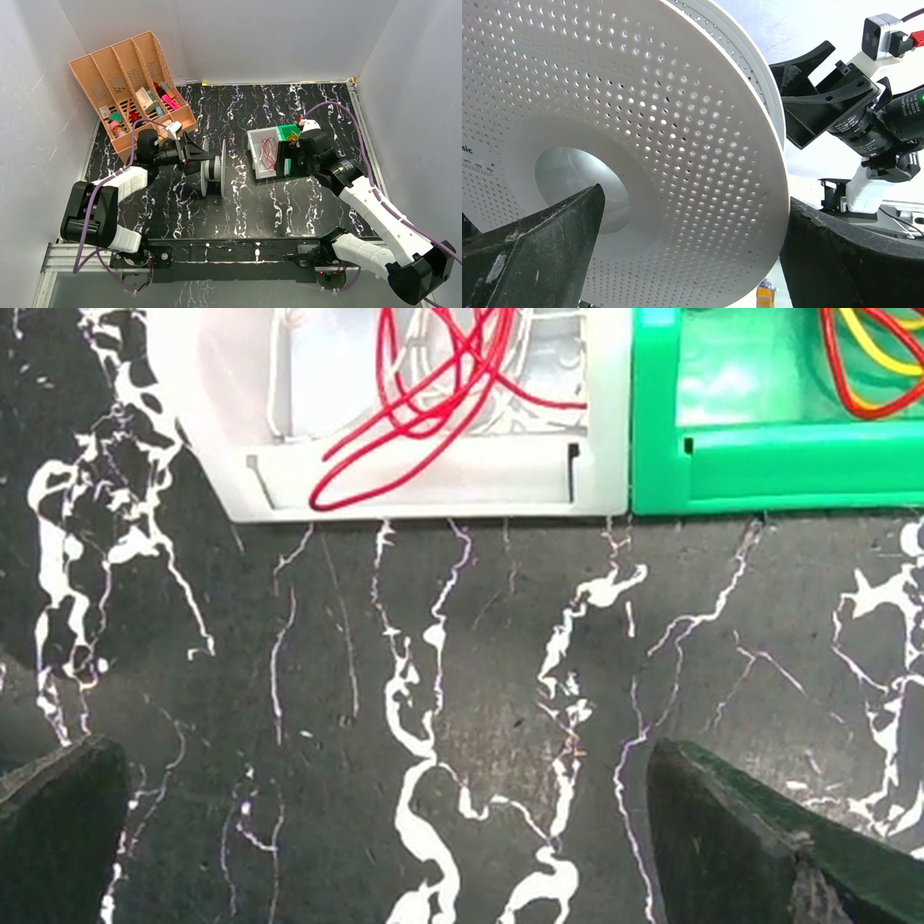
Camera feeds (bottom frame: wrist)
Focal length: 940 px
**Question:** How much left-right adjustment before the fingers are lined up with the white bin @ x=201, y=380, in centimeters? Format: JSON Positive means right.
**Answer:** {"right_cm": -5.0}

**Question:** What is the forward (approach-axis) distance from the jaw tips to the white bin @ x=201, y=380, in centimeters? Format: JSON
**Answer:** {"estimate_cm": 13.0}

